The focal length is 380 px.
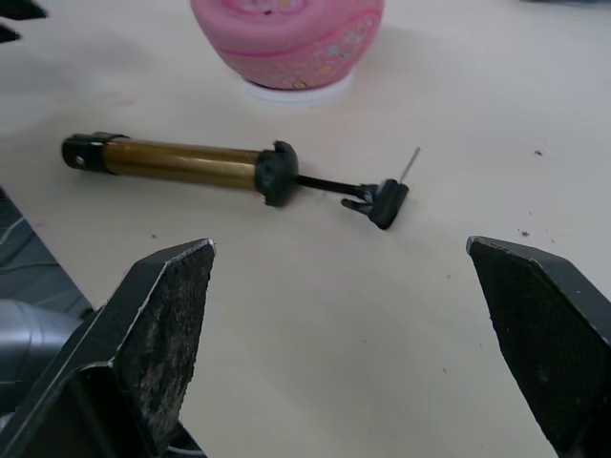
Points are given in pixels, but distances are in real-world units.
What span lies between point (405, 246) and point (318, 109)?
0.571 ft

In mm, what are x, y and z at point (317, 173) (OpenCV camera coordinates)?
(8, -41, 283)

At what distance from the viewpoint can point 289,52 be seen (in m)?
0.291

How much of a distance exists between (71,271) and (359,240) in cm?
18.3

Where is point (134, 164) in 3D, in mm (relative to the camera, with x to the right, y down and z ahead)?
(-128, -47, 279)

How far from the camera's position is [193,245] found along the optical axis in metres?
0.089

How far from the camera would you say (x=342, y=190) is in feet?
0.847

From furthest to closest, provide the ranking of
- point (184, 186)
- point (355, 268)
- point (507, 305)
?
point (184, 186), point (355, 268), point (507, 305)

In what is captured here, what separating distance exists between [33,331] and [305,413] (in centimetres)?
35.5

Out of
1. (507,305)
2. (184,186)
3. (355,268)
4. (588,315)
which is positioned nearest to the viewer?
(588,315)

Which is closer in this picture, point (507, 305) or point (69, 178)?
point (507, 305)

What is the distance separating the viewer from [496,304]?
0.291 ft

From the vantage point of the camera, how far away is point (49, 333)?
1.286ft

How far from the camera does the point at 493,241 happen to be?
9.3cm

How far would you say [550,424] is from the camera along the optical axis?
2.74 inches

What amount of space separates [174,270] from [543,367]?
0.244ft

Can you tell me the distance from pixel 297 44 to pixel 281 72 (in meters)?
0.031

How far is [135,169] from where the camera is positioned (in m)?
0.281

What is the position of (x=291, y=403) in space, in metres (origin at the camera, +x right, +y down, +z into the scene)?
(-0.007, 0.082, 0.175)

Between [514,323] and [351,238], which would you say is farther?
[351,238]

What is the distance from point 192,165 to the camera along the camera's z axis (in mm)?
265

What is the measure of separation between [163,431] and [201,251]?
1.55 inches

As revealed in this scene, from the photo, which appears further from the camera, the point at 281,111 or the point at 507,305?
the point at 281,111
